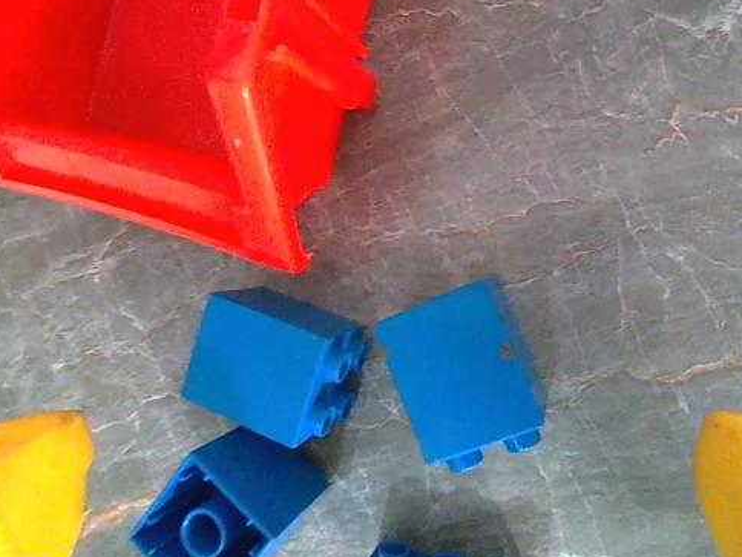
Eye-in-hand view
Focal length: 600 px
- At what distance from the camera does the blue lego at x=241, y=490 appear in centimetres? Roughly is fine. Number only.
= 16
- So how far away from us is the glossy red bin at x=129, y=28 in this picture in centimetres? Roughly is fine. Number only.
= 22
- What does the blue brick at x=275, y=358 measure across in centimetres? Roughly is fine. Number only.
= 5
